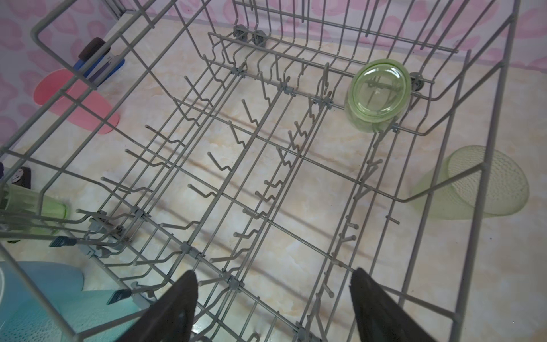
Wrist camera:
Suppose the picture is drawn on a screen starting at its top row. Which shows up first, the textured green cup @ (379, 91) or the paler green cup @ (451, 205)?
The textured green cup.

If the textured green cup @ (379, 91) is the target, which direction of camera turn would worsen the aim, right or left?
Left.

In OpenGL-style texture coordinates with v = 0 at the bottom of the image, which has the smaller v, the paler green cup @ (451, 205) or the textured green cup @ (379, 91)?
The paler green cup.

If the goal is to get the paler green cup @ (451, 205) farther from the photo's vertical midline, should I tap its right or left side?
Left.

